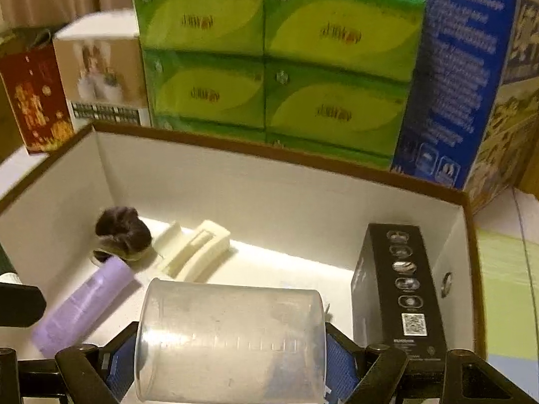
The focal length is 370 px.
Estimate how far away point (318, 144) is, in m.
0.344
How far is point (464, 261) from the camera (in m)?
0.211
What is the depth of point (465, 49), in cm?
22.8
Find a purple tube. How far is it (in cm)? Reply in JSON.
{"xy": [65, 327], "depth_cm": 28.1}
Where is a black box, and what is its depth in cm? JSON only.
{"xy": [395, 298], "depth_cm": 21.6}
